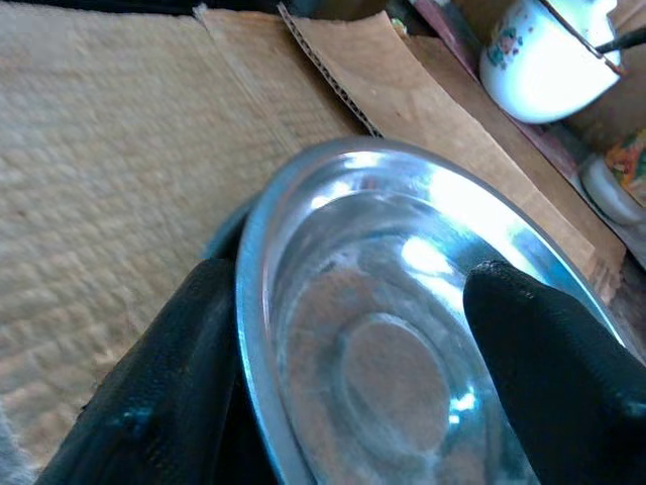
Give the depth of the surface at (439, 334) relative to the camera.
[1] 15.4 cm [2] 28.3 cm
[1] 15.4 cm
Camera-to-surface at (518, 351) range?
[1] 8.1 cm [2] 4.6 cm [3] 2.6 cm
[1] 8.1 cm
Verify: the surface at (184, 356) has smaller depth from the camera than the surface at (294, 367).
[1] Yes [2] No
[1] Yes
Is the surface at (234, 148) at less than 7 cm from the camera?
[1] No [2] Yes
[1] No
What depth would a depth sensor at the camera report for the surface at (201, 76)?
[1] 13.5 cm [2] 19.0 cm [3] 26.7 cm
[2] 19.0 cm
